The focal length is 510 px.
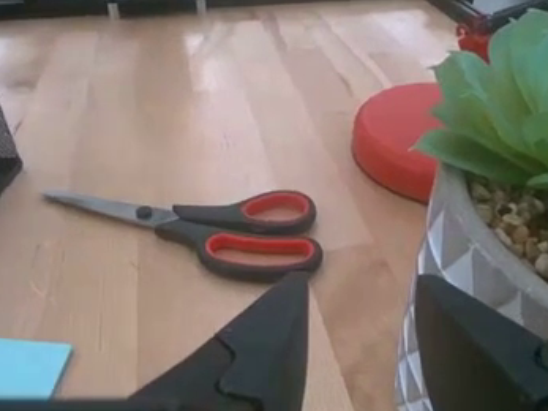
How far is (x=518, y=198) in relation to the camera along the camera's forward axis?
14.2 centimetres

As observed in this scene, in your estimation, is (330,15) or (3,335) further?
(330,15)

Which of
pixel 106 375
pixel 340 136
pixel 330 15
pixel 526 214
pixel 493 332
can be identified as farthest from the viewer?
pixel 330 15

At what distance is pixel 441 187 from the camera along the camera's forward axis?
14.2 centimetres

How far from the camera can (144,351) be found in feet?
0.812

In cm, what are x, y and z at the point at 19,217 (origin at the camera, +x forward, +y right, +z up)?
(34.1, -16.3, -0.8)

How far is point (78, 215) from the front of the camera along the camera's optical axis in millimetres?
340

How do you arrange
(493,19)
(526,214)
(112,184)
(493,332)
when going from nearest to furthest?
(493,332) < (526,214) < (493,19) < (112,184)

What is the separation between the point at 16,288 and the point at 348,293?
0.593 ft

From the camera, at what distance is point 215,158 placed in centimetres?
39.1

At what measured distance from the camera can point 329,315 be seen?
261mm

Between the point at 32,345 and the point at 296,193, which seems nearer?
the point at 32,345

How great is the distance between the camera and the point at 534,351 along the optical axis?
65mm

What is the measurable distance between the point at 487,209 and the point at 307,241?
16.5cm

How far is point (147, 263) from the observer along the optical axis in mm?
299

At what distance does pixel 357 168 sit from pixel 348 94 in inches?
5.08

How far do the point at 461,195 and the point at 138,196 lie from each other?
262mm

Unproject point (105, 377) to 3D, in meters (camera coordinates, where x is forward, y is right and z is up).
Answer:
(0.237, -0.077, -0.079)

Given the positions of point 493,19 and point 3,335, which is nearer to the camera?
point 3,335

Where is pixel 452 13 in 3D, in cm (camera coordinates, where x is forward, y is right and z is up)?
(65.9, 23.7, 25.4)

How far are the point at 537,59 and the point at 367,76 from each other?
0.375m

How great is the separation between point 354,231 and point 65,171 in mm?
217

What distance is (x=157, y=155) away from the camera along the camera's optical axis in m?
0.398
